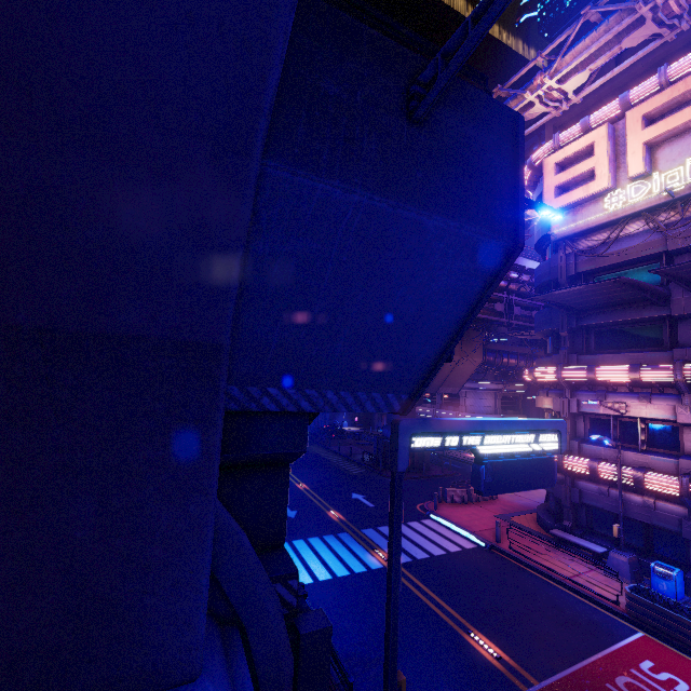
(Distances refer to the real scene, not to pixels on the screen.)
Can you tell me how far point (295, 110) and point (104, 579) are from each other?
599cm

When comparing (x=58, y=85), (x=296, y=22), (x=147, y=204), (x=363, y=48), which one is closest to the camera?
(x=58, y=85)

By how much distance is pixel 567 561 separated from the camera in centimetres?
1645

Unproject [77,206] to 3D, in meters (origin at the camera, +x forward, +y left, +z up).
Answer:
(3.28, 2.55, 1.32)

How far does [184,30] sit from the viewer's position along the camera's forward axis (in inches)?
106

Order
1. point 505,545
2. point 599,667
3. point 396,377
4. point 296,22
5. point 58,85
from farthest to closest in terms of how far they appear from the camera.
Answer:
point 505,545 > point 599,667 > point 396,377 > point 296,22 > point 58,85

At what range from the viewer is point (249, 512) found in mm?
7789

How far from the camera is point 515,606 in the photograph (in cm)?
1317

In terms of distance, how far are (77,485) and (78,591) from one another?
1052 millimetres

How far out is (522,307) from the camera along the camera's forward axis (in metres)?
32.2

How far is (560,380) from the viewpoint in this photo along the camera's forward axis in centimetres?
1894

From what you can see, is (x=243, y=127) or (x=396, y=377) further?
(x=396, y=377)

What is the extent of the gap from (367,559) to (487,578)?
5256 millimetres

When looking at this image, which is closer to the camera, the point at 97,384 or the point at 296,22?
the point at 97,384

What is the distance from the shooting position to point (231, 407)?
718cm

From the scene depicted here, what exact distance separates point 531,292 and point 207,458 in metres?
34.9

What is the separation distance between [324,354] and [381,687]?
948 cm

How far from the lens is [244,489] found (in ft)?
25.5

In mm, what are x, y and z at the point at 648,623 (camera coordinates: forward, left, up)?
(12102, -10608, -9738)

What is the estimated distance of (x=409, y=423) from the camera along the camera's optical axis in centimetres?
689

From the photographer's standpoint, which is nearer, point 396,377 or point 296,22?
point 296,22

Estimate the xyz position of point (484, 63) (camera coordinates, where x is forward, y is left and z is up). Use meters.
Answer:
(68.50, -27.51, 55.98)

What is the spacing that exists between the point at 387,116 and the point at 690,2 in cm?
1933
